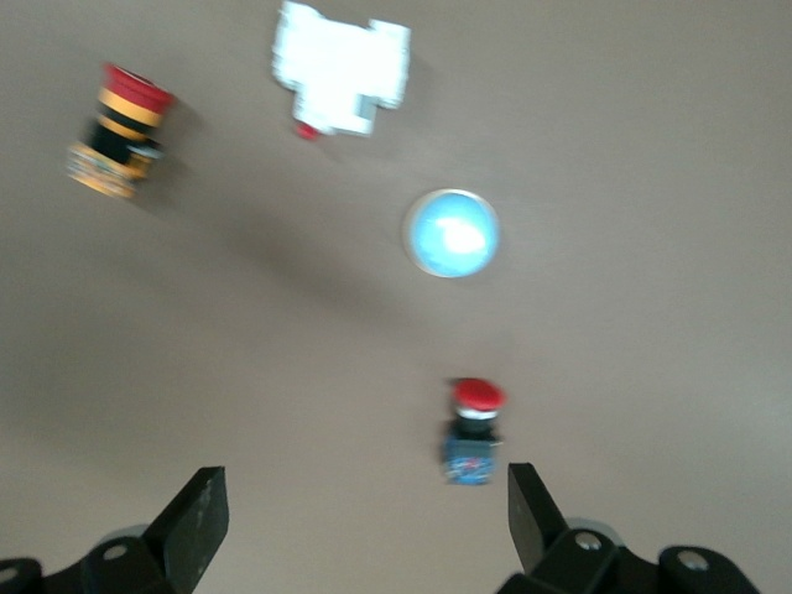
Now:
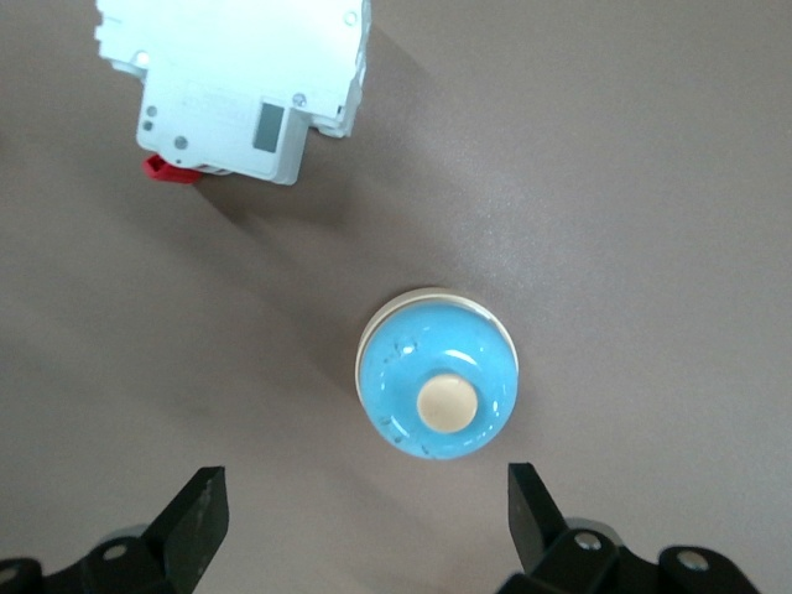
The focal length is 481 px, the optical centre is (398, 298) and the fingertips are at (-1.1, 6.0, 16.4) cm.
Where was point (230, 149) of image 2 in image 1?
[342, 117]
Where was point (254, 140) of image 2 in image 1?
[355, 112]
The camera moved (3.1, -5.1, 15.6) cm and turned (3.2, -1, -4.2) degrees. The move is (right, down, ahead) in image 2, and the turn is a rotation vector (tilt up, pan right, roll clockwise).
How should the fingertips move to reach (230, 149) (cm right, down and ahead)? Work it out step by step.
Same point in image 1: (342, 117)
Lens distortion: small
Without the rotation = (342, 117) rotated by (-3.2, 1, 4.2) degrees = (364, 144)
Shift in x = 364 − 230 = 134 px
Pixels from centre = 364 − 398 = -34 px
Depth = (focal length × move right − pixels from centre × move ahead) ÷ shift = (481 × 3.1 − (-34) × 15.6) ÷ 134 = (1491.1 − (-530.4)) ÷ 134 = 2021.5 ÷ 134 = 15.1 cm
Right of the camera = (x − centre x) × depth ÷ focal length = (230 − 398) × 15.1 ÷ 481 = -5.3 cm
Down from the camera = (y − centre y) × depth ÷ focal length = (149 − 298) × 15.1 ÷ 481 = -4.7 cm
From the fingertips = (right, down, depth) − fingertips = (-5.3, -4.7, 15.1) − (-1.1, 6.0, 16.4) = (-4.2, -10.7, -1.3) cm
Would closing now pinch that exact spot? no
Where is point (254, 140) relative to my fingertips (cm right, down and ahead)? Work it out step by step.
Same point in image 1: (355, 112)
Lens distortion: small
Without the rotation = (355, 112) rotated by (-3.2, 1, 4.2) degrees = (377, 140)
Shift in x = 377 − 254 = 123 px
Pixels from centre = 377 − 398 = -21 px
Depth = (focal length × move right − pixels from centre × move ahead) ÷ shift = (481 × 3.1 − (-21) × 15.6) ÷ 123 = (1491.1 − (-327.6)) ÷ 123 = 1818.7 ÷ 123 = 14.8 cm
Right of the camera = (x − centre x) × depth ÷ focal length = (254 − 398) × 14.8 ÷ 481 = -4.4 cm
Down from the camera = (y − centre y) × depth ÷ focal length = (140 − 298) × 14.8 ÷ 481 = -4.9 cm
From the fingertips = (right, down, depth) − fingertips = (-4.4, -4.9, 14.8) − (-1.1, 6.0, 16.4) = (-3.3, -10.9, -1.6) cm
Would closing now pinch that exact spot? no
